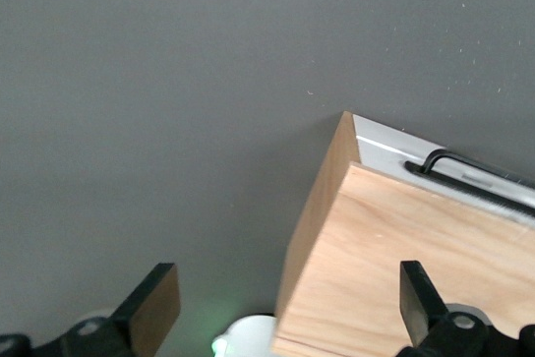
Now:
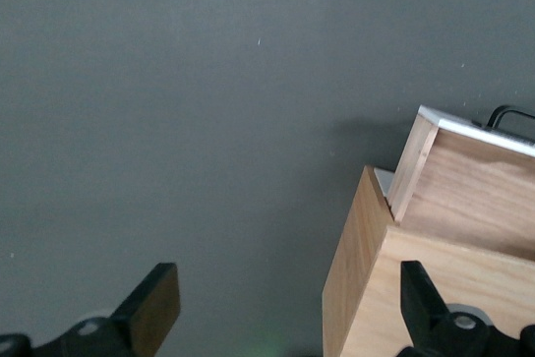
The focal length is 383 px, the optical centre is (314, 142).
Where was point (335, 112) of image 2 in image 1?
[316, 47]
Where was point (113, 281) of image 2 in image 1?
[65, 213]
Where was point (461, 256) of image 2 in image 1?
[433, 203]
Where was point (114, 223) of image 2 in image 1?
[68, 150]
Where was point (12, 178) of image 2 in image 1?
out of view
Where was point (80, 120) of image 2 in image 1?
[34, 29]
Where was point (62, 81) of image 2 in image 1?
out of view
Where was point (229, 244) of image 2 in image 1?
[191, 184]
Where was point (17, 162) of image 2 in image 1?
out of view
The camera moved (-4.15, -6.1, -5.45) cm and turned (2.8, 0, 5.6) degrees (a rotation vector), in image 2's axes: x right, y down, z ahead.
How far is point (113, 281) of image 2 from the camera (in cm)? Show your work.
Same point in image 1: (65, 213)
Lens distortion: small
With the camera's turn undone = (65, 213) rotated by (-2.8, 0, -5.6) degrees = (71, 257)
Parallax in x = 71 - 113 = -42 px
Pixels from centre = 71 - 314 = -243 px
Depth = (focal length * move right - pixels from centre * move ahead) / parallax = (383 * (-4.15) - (-243) * (-5.45)) / (-42) = (-1589.45 - 1324.35) / (-42) = -2913.8 / (-42) = 69.4 cm
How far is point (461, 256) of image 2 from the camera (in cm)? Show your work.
Same point in image 1: (433, 203)
Lens distortion: small
With the camera's turn undone = (433, 203) rotated by (-2.8, 0, -5.6) degrees = (440, 210)
Parallax in y = 210 - 256 = -46 px
Pixels from centre = 210 - 142 = 68 px
Depth = (focal length * move down - pixels from centre * move ahead) / parallax = (383 * (-6.1) - 68 * (-5.45)) / (-46) = (-2336.3 - (-370.6)) / (-46) = -1965.7 / (-46) = 42.7 cm
